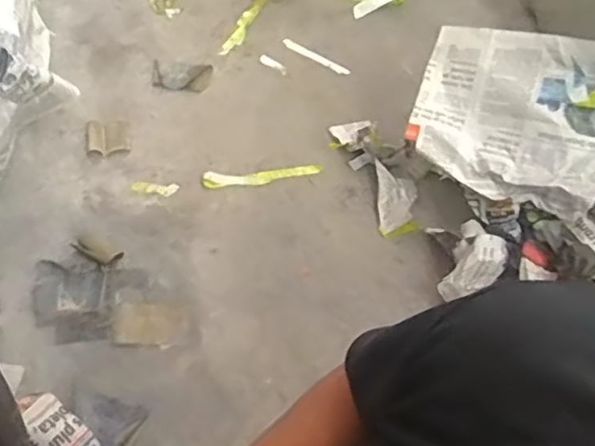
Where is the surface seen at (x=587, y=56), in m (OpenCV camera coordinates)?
(0.375, -0.215, 0.825)

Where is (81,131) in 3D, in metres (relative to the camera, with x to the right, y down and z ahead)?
(-0.409, -0.173, 1.176)

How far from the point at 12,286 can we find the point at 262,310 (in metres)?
0.401

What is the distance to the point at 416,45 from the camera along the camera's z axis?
129.8 cm

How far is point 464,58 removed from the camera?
93.9 centimetres

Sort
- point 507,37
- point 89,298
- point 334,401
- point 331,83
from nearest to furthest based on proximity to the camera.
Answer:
1. point 334,401
2. point 507,37
3. point 89,298
4. point 331,83

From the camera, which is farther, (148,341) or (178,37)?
(178,37)

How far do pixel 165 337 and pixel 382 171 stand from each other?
1.502ft

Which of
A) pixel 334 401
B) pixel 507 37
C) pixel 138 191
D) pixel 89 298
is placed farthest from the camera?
pixel 138 191

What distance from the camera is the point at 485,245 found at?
0.929 metres

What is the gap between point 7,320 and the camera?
94.4 cm

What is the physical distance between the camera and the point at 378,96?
121.8 cm

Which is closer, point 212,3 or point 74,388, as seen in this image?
point 74,388

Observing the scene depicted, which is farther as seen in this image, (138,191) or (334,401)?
(138,191)

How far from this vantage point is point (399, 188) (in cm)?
105.9

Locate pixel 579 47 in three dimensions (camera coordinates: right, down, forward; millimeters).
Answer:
(370, -230, 836)

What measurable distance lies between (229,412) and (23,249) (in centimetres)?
44.5

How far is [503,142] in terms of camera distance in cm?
89.5

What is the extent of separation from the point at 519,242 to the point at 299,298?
1.116ft

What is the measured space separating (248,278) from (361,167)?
0.995 feet

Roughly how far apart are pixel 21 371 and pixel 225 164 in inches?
19.07

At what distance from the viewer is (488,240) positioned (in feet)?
3.064

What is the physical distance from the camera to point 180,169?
1139mm
